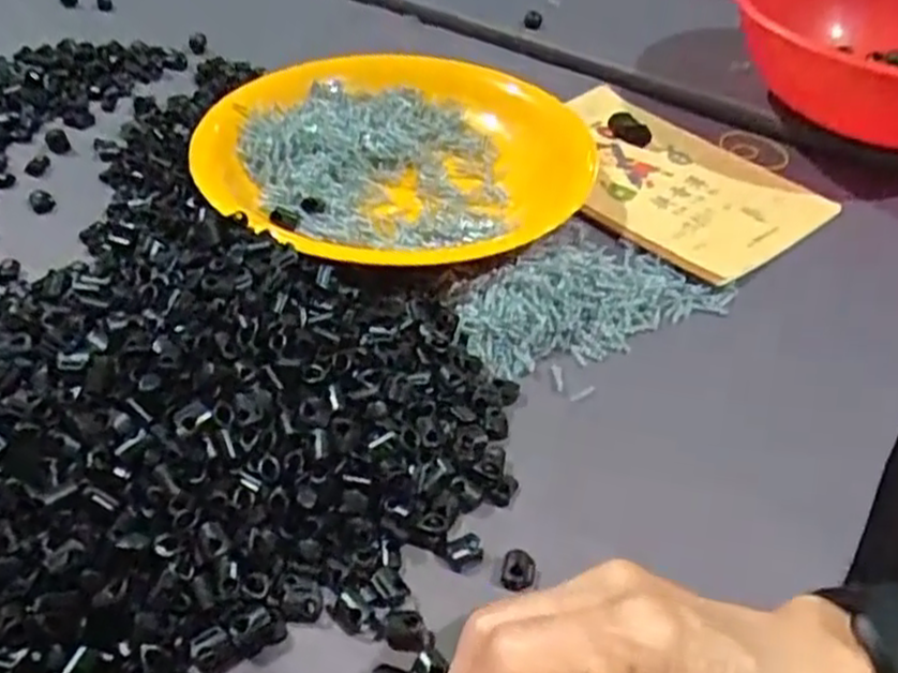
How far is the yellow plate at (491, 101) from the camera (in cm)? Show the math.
Edges: (189, 160), (598, 160)
Actual size: about 25.9 cm
Size in the image = 598 - 189 = 409 px
Focal length: about 800 px
Distance from the camera = focal length * actual size / size in the image = 800 * 25.9 / 409 = 50.7 cm
